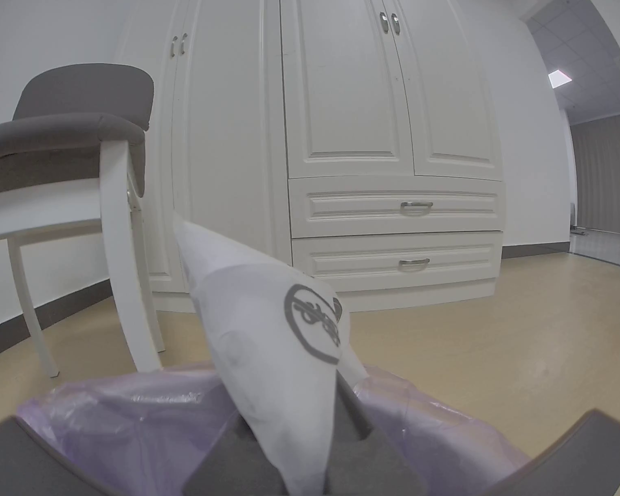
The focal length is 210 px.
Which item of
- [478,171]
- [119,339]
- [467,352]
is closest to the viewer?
[467,352]

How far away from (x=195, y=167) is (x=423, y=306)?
91.9 cm

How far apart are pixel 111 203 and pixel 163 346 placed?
505mm

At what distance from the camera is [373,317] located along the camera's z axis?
660mm

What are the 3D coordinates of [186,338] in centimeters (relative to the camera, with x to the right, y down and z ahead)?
(-36.6, 27.1, 54.1)

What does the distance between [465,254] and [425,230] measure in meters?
0.197

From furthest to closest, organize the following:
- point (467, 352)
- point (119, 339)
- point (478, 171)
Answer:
point (478, 171)
point (119, 339)
point (467, 352)

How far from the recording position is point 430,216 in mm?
629

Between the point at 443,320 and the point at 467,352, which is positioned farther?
the point at 443,320

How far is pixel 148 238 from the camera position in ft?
2.143

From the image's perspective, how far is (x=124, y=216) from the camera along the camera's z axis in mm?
144

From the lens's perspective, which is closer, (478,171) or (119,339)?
(119,339)

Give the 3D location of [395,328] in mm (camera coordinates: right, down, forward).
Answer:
(253, 235, 575)

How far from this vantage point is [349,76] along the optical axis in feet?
1.858

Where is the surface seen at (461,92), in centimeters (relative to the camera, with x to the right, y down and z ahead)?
(55.6, -56.3, 56.3)

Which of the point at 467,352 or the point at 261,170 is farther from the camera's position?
the point at 261,170

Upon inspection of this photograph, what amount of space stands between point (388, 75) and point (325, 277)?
0.710 m

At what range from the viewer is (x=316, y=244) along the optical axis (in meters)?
0.654

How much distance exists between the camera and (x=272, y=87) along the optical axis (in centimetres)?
57.2

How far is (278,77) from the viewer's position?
0.566 meters

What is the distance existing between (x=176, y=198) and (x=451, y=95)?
40.47 inches

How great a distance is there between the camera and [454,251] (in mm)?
652

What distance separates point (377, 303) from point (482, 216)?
19.45 inches
